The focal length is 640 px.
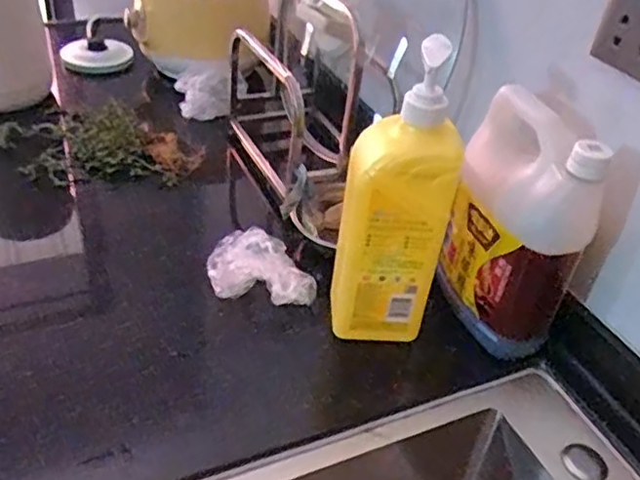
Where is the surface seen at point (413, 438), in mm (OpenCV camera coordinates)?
(81, 172, 556)

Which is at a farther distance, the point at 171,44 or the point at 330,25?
the point at 171,44

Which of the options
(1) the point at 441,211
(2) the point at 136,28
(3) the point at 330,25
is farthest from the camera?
(2) the point at 136,28

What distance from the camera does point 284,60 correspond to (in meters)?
0.895

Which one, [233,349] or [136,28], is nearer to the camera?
[233,349]

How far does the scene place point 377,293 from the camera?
576 millimetres

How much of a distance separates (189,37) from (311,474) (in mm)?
811

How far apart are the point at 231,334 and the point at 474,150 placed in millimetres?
291

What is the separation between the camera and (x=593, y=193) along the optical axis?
50.9cm

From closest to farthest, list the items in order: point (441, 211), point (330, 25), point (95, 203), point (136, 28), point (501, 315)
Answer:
point (441, 211) < point (501, 315) < point (330, 25) < point (95, 203) < point (136, 28)

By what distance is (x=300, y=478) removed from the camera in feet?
1.682

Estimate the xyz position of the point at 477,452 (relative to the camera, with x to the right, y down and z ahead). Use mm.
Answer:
(151, 203, 612)

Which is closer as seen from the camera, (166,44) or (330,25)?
(330,25)

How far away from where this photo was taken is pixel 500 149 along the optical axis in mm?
578

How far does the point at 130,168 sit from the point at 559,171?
53.0cm

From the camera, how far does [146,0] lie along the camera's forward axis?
0.981 metres

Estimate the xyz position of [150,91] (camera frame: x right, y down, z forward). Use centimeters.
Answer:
(-29.0, -25.5, 109.8)

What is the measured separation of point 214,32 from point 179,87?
22.8 centimetres

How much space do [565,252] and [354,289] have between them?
7.21 inches

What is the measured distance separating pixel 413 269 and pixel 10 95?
0.747m

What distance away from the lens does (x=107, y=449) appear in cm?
51.1

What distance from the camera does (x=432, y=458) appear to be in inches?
22.93

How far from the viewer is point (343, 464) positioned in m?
0.528
